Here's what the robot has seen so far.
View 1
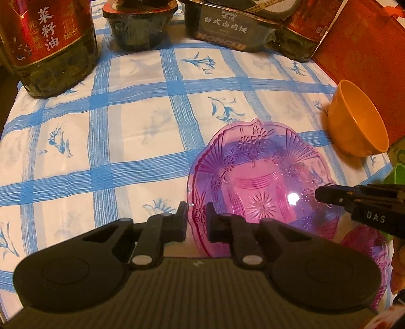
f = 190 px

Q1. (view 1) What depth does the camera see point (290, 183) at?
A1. 21.0 centimeters.

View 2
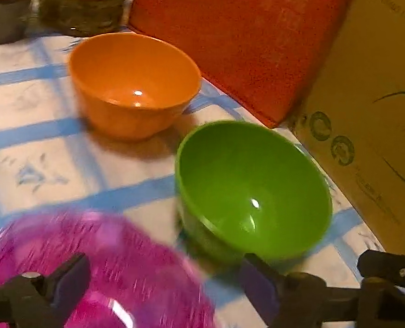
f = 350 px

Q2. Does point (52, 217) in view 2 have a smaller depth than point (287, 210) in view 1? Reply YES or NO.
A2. NO.

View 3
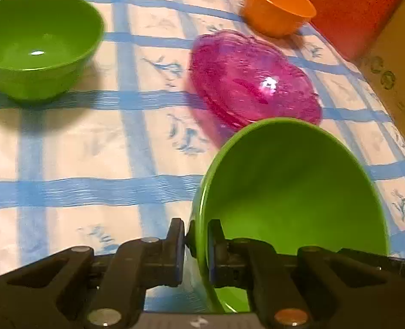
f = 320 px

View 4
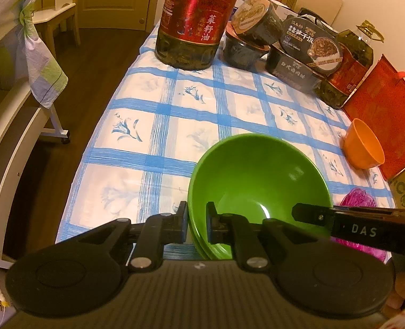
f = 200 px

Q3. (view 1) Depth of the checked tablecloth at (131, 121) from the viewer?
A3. 22.0 centimeters.

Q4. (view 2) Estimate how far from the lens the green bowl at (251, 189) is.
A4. 36.0 centimeters.

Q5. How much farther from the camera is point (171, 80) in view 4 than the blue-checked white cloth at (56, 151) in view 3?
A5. 10.0 centimeters.

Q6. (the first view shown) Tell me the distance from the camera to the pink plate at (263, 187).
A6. 20.8 centimeters.

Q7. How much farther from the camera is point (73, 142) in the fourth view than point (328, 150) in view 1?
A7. 51.2 centimeters.

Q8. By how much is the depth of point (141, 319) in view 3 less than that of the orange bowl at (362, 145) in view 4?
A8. 29.8 centimeters.

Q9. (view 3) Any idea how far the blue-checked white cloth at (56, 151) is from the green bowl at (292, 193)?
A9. 21.8 centimeters.

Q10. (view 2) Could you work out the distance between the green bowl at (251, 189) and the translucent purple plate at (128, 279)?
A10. 16.5 centimeters.

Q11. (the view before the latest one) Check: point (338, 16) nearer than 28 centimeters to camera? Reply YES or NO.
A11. NO.

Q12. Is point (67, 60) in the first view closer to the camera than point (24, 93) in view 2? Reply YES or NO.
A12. YES.

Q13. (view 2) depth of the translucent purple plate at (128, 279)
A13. 25.1 centimeters.

